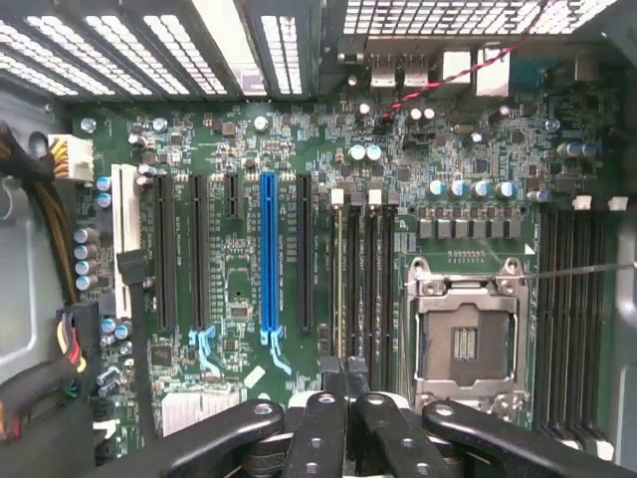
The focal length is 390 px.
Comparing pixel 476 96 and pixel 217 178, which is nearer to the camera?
pixel 476 96

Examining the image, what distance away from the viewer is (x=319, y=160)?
0.232 meters

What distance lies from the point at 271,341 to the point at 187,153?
0.121m

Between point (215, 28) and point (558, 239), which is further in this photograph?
point (558, 239)

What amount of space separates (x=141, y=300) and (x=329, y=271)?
10.9 centimetres

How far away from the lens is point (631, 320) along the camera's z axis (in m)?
0.229

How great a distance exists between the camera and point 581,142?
232 millimetres

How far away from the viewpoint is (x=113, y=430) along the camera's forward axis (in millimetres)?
239

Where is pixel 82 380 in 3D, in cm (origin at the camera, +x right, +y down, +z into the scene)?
(-13.1, 7.7, 21.7)

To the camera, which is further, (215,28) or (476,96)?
(476,96)

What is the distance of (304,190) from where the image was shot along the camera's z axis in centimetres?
22.6

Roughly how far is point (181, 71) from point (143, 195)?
81 mm

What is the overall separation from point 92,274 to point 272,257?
0.358 feet

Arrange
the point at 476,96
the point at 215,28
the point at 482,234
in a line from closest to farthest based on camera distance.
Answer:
the point at 215,28 < the point at 476,96 < the point at 482,234

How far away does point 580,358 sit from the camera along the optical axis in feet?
0.780

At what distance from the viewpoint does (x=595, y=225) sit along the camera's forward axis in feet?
0.763

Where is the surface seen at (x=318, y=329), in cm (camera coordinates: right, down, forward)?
(0.0, 5.2, 23.8)

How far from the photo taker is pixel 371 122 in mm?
230

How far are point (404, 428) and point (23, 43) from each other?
19.4 cm

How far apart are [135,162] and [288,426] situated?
0.190 m

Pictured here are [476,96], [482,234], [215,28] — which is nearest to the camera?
[215,28]

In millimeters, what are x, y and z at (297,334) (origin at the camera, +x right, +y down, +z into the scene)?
(-12, 55, 238)

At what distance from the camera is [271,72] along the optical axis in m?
0.187
